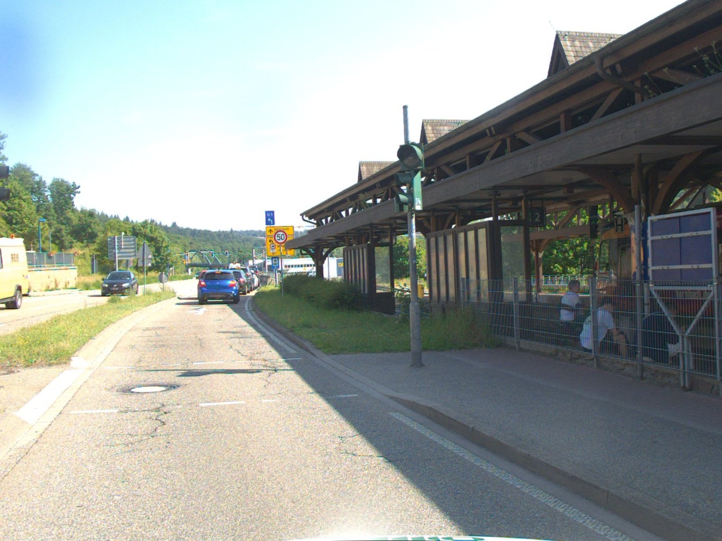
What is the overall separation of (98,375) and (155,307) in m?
19.0

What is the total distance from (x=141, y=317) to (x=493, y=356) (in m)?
15.2

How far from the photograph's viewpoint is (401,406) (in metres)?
8.13

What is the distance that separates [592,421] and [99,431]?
4.75 m

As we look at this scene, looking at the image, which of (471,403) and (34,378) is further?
(34,378)

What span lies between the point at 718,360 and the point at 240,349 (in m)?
8.97

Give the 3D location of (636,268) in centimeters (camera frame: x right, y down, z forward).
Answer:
(355, -3, 930)

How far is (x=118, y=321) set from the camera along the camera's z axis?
1997 cm

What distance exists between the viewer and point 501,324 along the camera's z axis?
14.3 m

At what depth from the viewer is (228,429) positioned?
7.12m

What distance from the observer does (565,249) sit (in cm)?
5322

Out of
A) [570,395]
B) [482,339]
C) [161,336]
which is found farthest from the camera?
[161,336]

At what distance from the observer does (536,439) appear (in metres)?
5.93

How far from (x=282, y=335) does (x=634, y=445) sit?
38.0 feet

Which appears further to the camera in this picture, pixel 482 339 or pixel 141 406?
pixel 482 339

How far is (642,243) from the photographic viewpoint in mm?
9134

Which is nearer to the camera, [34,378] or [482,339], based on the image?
[34,378]

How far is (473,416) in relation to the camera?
692 cm

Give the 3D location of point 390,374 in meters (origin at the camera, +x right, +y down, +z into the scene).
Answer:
(0.42, 1.42, 10.42)

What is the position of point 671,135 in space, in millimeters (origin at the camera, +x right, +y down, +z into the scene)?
(3845, -1599, 8873)

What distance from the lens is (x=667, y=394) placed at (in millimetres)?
8154

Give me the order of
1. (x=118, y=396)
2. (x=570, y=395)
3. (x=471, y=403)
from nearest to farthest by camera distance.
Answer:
(x=471, y=403)
(x=570, y=395)
(x=118, y=396)

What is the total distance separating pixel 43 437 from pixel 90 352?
6.71 meters
